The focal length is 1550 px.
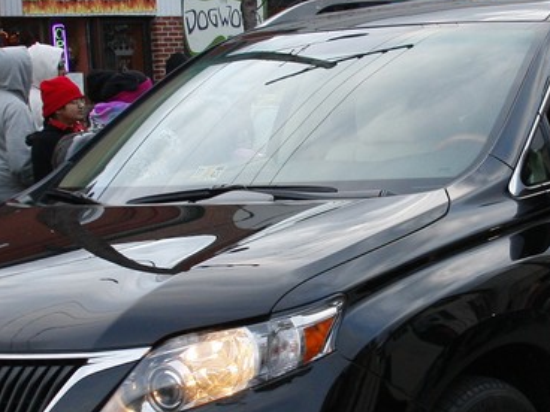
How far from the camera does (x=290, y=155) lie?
4.64m

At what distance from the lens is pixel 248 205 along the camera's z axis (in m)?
4.32

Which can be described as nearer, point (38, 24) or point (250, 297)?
point (250, 297)

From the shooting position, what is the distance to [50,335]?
11.7ft

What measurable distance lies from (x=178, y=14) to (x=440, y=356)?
17543mm

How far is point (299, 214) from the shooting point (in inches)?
162

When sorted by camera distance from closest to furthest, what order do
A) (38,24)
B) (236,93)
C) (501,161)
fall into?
1. (501,161)
2. (236,93)
3. (38,24)

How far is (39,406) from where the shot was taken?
3.51 metres

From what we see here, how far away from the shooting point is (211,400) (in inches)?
136

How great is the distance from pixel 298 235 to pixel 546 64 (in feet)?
3.83

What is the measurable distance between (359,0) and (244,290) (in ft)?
8.18

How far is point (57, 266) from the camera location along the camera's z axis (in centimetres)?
396

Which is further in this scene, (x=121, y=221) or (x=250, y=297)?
(x=121, y=221)

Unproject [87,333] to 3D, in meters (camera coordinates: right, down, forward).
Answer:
(-0.42, 0.29, 3.53)

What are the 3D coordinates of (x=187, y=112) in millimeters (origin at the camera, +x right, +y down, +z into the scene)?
(-290, -311, 5201)

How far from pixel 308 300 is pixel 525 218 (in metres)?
0.92

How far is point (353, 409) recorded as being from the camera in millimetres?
3480

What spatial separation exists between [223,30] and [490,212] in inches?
694

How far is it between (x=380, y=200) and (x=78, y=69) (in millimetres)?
16185

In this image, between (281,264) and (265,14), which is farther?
(265,14)

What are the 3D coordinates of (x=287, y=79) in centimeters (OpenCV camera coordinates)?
(4, -41, 504)

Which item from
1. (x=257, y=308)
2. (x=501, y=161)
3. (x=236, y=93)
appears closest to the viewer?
(x=257, y=308)

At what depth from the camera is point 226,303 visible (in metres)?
3.53
